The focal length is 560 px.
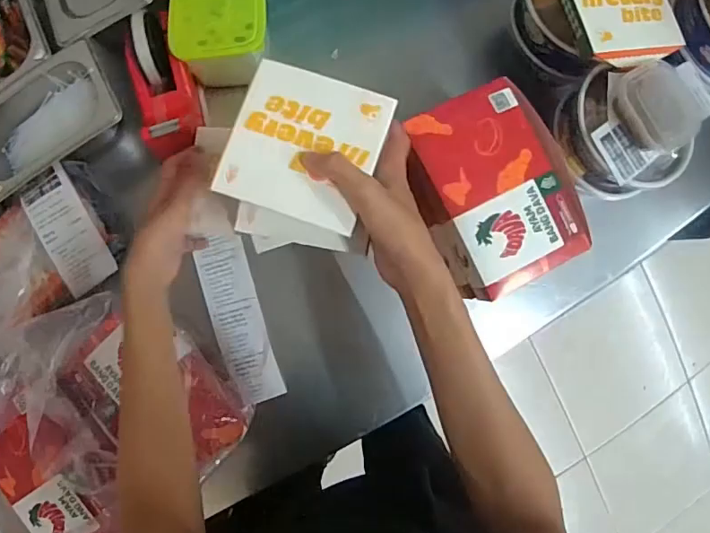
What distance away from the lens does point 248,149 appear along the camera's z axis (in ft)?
1.289

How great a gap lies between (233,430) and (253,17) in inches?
15.73

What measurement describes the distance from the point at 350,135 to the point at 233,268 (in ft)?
0.778

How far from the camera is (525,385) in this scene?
137.3cm

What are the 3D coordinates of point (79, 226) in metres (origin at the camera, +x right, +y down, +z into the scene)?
(-0.267, -0.041, 0.492)

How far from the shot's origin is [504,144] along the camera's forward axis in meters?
0.472

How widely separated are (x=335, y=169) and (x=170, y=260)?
0.527 feet

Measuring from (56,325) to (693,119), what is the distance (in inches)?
24.07

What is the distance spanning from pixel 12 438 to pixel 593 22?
65.5cm

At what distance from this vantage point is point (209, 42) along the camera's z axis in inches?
18.87

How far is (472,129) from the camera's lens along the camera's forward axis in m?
0.469

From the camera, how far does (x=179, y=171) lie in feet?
1.608

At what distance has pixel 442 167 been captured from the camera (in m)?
0.471

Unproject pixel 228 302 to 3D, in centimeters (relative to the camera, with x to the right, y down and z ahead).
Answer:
(-13.3, 3.7, 57.1)

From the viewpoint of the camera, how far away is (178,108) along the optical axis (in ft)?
1.721

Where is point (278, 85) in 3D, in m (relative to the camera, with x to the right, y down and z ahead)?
(-0.056, -0.134, 0.394)

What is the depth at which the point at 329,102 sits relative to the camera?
0.397m

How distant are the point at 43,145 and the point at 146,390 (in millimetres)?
331
